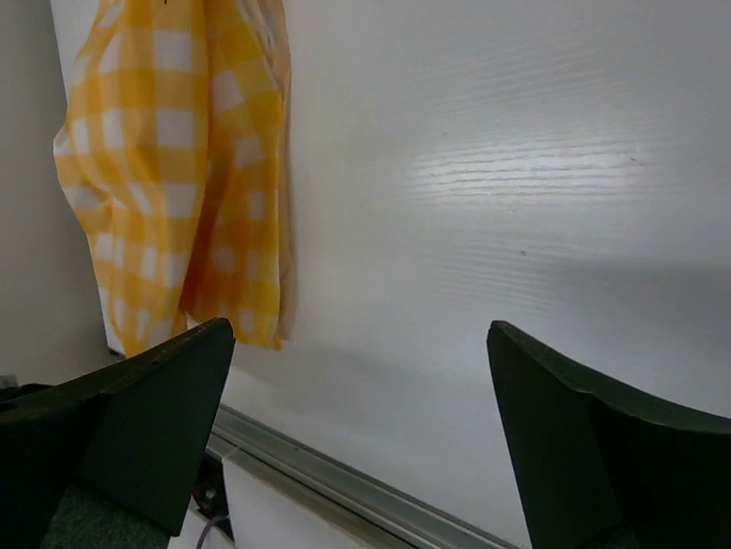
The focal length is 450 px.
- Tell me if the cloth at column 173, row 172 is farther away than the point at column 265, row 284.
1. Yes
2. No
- 2.
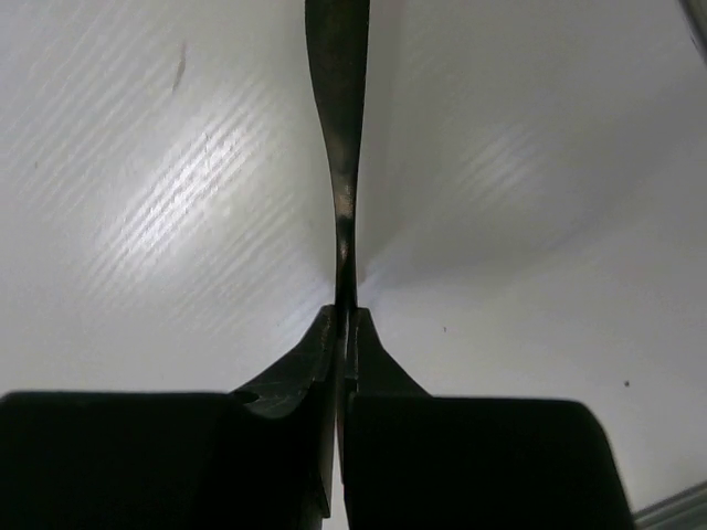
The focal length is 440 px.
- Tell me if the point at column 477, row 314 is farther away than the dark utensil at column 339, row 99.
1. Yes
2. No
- 1.
